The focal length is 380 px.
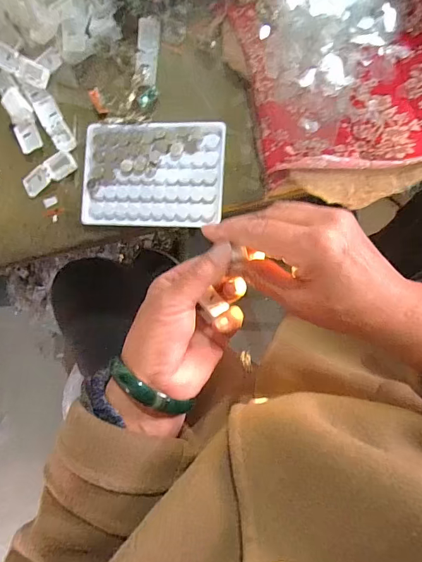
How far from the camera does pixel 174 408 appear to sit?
261mm

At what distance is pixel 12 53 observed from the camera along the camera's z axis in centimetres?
34.4

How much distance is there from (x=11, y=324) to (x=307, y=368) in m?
1.046

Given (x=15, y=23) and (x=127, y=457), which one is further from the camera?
(x=15, y=23)

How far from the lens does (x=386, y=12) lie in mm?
309

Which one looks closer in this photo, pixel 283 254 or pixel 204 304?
pixel 283 254

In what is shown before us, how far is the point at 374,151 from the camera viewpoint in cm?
31.0

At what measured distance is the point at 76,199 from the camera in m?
0.362

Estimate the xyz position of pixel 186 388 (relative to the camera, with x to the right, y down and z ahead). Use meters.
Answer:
(-0.017, 0.076, 0.274)

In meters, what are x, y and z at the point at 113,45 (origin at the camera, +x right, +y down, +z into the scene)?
(-0.090, -0.217, 0.353)

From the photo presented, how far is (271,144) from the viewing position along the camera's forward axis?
32.6cm

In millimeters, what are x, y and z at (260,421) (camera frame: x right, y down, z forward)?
(30, 84, 229)

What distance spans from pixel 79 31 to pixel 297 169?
9.15 inches

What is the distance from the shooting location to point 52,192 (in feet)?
1.196

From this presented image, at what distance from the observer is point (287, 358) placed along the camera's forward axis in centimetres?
39.0

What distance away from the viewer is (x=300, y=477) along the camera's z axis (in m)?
0.195

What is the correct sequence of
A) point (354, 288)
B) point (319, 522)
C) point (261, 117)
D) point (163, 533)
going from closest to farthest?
1. point (319, 522)
2. point (163, 533)
3. point (354, 288)
4. point (261, 117)

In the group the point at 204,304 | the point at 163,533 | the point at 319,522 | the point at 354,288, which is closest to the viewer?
the point at 319,522

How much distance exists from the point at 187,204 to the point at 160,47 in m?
0.147

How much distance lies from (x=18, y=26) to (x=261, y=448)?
0.416 meters

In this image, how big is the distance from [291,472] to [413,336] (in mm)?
115

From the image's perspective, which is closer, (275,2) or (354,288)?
(354,288)

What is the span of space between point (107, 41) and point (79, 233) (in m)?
0.178
